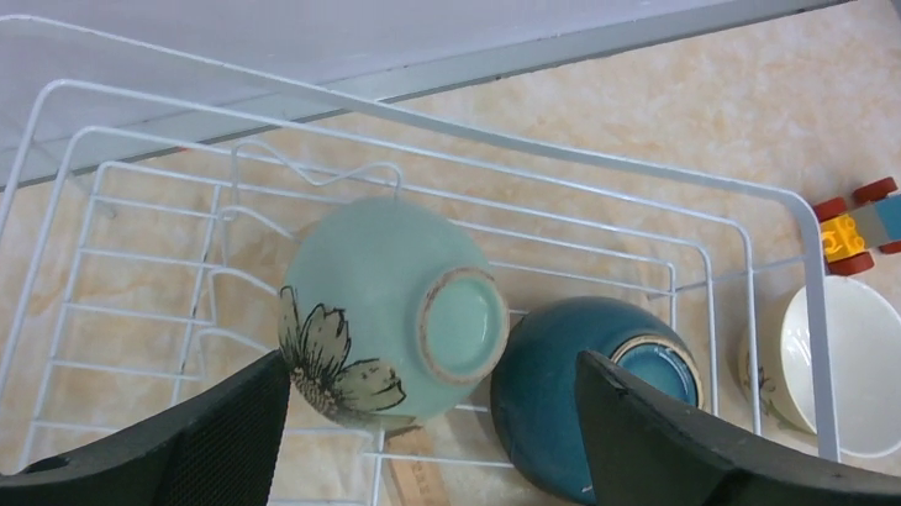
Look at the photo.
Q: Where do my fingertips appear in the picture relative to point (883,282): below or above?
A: Below.
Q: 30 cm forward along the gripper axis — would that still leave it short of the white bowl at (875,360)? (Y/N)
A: N.
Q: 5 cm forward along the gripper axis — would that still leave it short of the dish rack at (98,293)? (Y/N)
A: Y.
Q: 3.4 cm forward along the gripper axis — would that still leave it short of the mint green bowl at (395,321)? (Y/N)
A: Y.
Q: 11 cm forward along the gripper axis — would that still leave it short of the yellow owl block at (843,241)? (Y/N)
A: Y.
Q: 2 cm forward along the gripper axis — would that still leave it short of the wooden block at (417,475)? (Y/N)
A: Y.
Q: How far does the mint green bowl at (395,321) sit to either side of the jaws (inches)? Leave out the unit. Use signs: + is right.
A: -0.6
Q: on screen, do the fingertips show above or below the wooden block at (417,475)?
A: Above.
